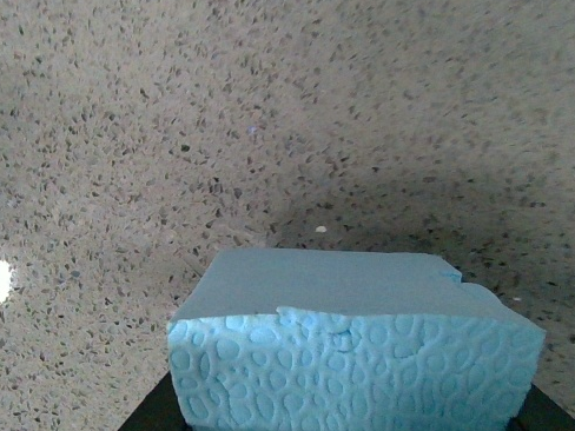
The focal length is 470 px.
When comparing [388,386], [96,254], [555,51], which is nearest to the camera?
[388,386]

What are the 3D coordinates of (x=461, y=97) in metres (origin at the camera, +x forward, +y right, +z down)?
(0.148, 0.054, -0.037)

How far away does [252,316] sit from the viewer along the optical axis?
0.068 m

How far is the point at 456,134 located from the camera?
0.486ft

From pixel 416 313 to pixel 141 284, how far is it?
4.68 inches

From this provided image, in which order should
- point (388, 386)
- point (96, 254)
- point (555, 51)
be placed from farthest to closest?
point (96, 254) > point (555, 51) > point (388, 386)

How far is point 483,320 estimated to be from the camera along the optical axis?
0.224 ft

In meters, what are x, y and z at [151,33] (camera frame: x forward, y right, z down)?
(0.164, -0.047, -0.063)

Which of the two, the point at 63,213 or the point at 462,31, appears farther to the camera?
the point at 63,213

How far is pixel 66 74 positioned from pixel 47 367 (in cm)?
10.8

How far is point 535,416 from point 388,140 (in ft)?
0.321

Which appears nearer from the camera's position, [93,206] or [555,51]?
[555,51]

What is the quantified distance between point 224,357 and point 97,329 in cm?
11.6

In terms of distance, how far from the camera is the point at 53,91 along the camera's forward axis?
0.170 meters

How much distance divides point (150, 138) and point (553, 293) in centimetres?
14.1

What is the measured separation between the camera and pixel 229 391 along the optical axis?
70 mm

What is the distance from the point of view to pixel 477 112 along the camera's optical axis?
147 millimetres

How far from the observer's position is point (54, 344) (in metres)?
0.170

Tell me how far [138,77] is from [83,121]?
1.03 inches

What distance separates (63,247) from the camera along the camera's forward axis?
0.169 metres

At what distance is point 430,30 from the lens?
150 millimetres

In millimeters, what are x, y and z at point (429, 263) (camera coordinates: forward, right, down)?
(103, 31, 10)
